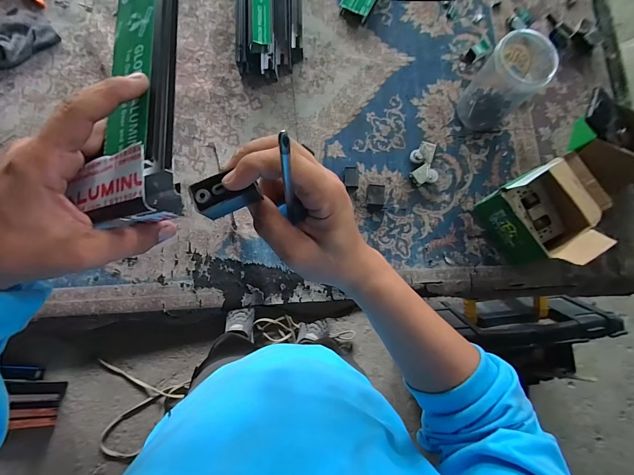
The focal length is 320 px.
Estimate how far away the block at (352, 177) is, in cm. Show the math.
Edge pixels: (351, 166), (351, 190)
True size ≈ 4.7 cm
Apparent size = 190 - 166 = 24 px
Distance from the camera = focal length · true size / apparent size = 320 · 4.7 / 24 = 62.7 cm
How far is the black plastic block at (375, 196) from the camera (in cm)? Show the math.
Edge pixels: (375, 184), (375, 211)
True size ≈ 5.3 cm
Apparent size = 211 - 184 = 27 px
Distance from the camera = focal length · true size / apparent size = 320 · 5.3 / 27 = 62.8 cm
